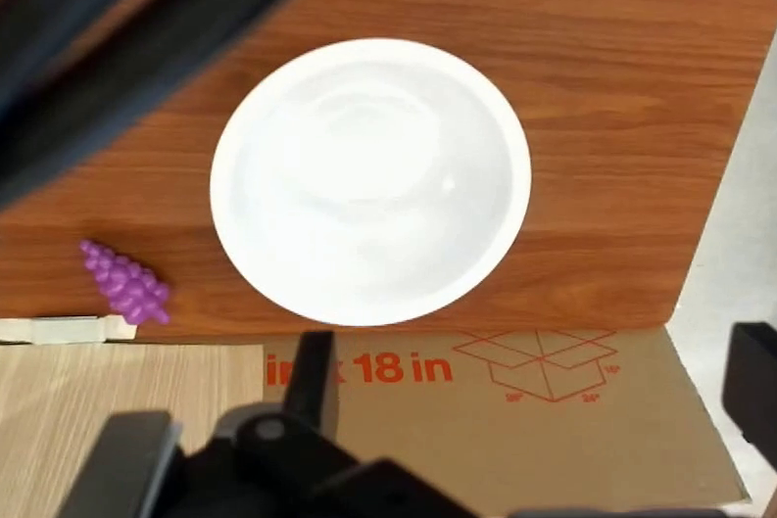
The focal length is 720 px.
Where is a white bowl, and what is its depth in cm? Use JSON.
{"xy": [369, 202], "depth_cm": 54.3}
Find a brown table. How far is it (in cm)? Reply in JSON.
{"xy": [616, 34], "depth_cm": 49.8}
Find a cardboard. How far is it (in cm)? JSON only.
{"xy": [626, 446], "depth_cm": 57.1}
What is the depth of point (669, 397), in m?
0.608
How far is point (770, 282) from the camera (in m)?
1.576
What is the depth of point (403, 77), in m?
0.457
